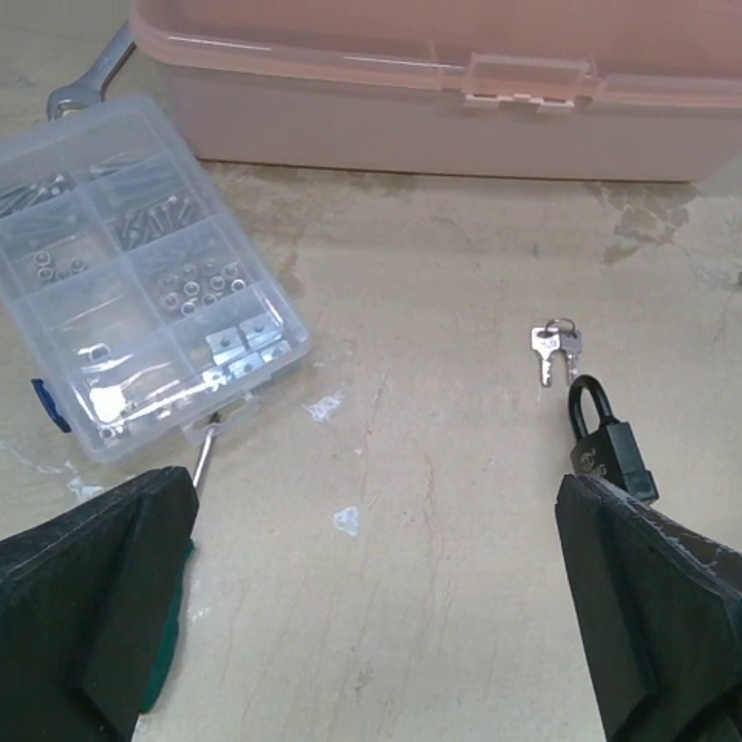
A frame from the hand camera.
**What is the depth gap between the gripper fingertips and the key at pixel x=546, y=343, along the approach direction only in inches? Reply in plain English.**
Measured along the approach axis, the fingertips are short of the key at pixel x=546, y=343 by 9.3 in.

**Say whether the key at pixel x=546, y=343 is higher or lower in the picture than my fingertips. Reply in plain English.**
In the picture, the key at pixel x=546, y=343 appears higher than the fingertips.

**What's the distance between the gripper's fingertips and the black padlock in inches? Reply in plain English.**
The distance from the fingertips to the black padlock is 10.4 in.

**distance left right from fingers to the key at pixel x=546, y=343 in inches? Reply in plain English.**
The lateral move that lines the hand up with the key at pixel x=546, y=343 is 4.0 in right.

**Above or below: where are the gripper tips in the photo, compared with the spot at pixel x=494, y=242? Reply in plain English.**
The gripper tips appear below the spot at pixel x=494, y=242 in the photo.

